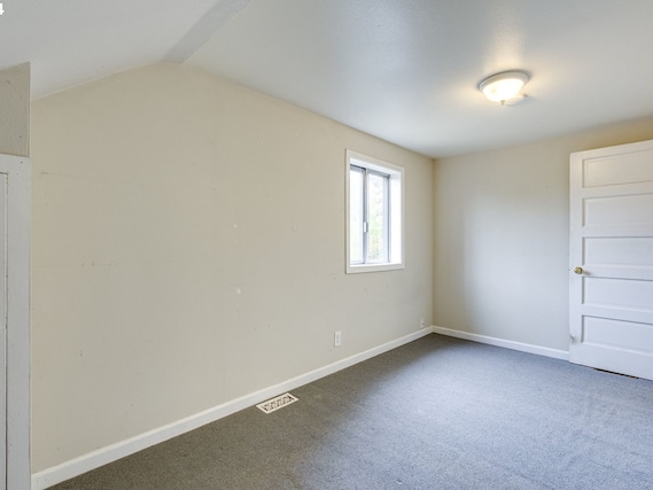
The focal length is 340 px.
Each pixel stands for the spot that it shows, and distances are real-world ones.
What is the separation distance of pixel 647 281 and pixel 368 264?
2463 mm

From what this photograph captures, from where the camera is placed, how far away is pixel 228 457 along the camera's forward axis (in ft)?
6.09

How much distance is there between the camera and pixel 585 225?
3345mm

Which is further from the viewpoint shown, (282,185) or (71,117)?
(282,185)

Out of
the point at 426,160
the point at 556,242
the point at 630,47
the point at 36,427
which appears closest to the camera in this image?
the point at 36,427

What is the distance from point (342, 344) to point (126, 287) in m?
1.96

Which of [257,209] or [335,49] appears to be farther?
[257,209]

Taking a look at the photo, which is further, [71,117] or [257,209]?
[257,209]

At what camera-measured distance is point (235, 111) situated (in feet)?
7.61

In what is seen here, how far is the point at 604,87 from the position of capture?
94.9 inches

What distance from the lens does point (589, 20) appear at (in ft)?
5.41

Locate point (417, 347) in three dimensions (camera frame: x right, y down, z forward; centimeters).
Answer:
(103, 117, 387)

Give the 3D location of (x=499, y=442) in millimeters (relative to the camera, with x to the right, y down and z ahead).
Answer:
(1039, 1188, 2046)

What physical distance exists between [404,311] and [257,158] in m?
2.52

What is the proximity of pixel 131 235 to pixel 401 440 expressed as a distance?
78.2 inches

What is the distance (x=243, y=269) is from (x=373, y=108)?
1.65m

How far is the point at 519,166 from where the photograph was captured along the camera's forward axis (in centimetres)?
382

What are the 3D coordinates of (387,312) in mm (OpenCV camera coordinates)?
(662, 743, 3702)

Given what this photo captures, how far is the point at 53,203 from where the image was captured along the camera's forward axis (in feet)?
5.29

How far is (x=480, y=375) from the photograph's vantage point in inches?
121

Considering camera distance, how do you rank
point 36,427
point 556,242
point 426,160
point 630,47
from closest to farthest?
1. point 36,427
2. point 630,47
3. point 556,242
4. point 426,160

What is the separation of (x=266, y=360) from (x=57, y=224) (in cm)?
159

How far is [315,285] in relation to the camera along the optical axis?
9.50 ft
